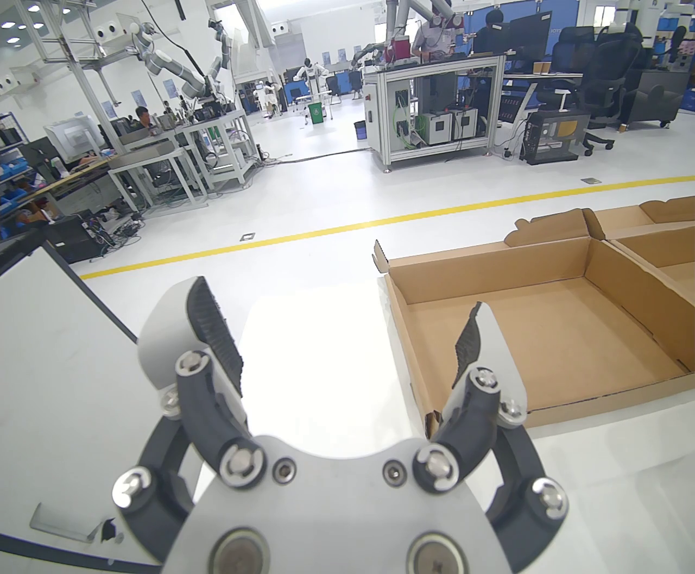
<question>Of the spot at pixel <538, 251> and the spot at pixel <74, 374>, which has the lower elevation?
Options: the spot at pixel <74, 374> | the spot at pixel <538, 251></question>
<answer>the spot at pixel <74, 374></answer>
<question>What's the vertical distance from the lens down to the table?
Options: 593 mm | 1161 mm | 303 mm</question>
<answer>303 mm</answer>
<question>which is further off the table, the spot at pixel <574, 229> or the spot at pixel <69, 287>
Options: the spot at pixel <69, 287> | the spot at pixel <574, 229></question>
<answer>the spot at pixel <69, 287></answer>
